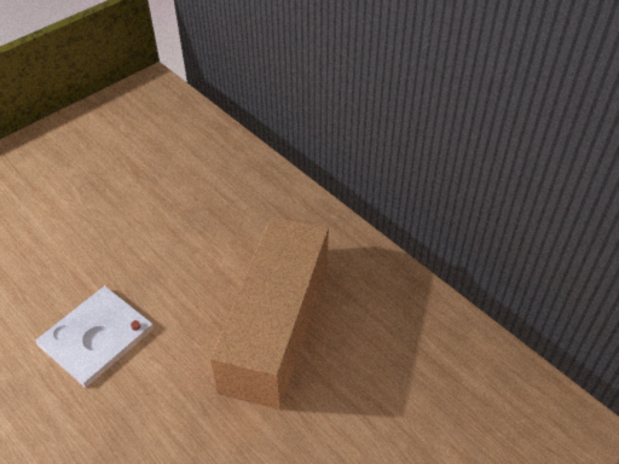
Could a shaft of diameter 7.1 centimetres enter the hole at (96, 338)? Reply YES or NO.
NO
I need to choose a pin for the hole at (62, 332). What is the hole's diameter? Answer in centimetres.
2.6 centimetres
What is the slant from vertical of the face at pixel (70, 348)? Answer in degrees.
90 deg
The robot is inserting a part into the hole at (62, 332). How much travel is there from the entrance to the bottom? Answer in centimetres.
0.4 centimetres
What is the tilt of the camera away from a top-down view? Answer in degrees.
41 deg
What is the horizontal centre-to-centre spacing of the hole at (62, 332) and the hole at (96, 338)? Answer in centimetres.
5.3 centimetres
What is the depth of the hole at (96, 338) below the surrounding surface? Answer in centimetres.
0.9 centimetres
